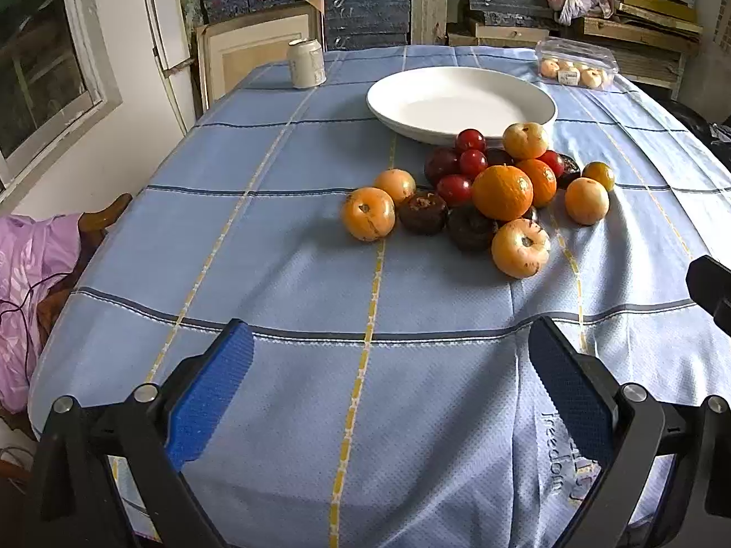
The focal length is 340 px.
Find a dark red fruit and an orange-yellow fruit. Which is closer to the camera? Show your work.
Dark red fruit: at (441, 163), depth ≈ 31.9 cm
Orange-yellow fruit: at (500, 190), depth ≈ 24.4 cm
Comparison: 24.4 < 31.9
Closer to the camera: orange-yellow fruit
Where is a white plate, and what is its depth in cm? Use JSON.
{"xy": [425, 105], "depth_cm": 47.5}
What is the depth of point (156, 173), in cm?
38.1
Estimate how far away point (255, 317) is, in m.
0.23
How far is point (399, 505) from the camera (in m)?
0.14
